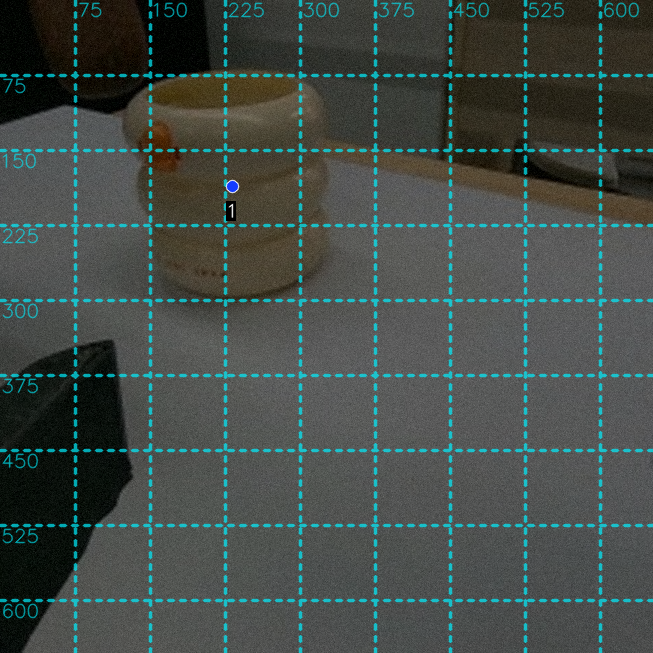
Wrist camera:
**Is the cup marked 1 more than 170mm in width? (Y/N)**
N.

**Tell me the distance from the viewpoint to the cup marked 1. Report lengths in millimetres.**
285

